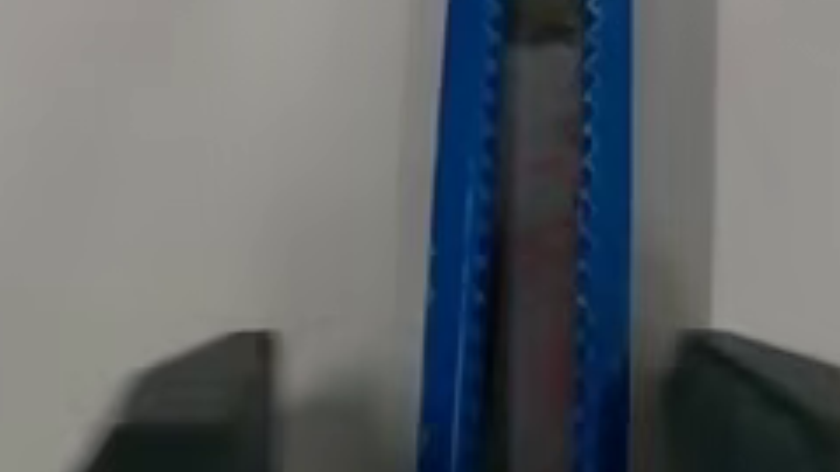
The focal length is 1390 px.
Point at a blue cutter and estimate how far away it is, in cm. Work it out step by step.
Pixel: (523, 393)
Opposite edges: (431, 242), (627, 249)
Apparent size = √((627 − 431)² + (249 − 242)²) = 196 px
Actual size ≈ 1.5 cm
Depth = focal length × actual size ÷ apparent size = 1390 × 1.5 ÷ 196 = 10.6 cm
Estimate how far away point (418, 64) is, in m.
0.110
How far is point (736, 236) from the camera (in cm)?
10.1
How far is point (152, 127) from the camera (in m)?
0.115
